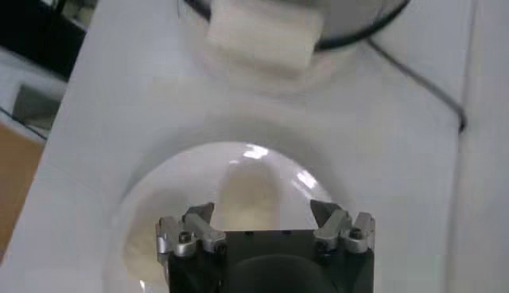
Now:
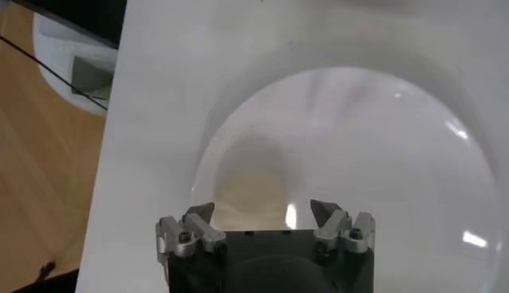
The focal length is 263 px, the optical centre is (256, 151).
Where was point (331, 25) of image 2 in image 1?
[239, 107]
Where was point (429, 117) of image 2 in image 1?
[303, 185]
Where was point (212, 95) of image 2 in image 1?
[138, 153]
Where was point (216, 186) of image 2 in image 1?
[130, 232]
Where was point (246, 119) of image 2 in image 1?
[161, 177]
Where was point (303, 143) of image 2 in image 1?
[208, 199]
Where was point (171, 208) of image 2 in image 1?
[88, 249]
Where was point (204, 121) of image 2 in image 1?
[128, 174]
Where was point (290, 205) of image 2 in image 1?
hidden
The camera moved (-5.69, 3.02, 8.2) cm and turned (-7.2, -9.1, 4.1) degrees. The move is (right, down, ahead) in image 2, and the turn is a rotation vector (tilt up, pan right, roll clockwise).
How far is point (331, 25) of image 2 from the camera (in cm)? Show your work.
In image 1: (239, 107)
Lens distortion: small
Without the rotation = (239, 107) rotated by (7.2, 9.1, -4.1) degrees = (277, 72)
Disparity in x = 277 - 331 = -54 px
Pixels from centre = 277 - 256 = 21 px
Depth = (focal length * move right - pixels from centre * move ahead) / disparity = (263 * (-5.69) - 21 * 8.2) / (-54) = (-1496.47 - 172.2) / (-54) = -1668.67 / (-54) = 30.9 cm
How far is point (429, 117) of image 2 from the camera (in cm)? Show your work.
In image 1: (303, 185)
Lens distortion: small
Without the rotation = (303, 185) rotated by (7.2, 9.1, -4.1) degrees = (348, 147)
Disparity in x = 348 - 429 = -81 px
Pixels from centre = 348 - 256 = 92 px
Depth = (focal length * move right - pixels from centre * move ahead) / disparity = (263 * (-5.69) - 92 * 8.2) / (-81) = (-1496.47 - 754.4) / (-81) = -2250.87 / (-81) = 27.8 cm
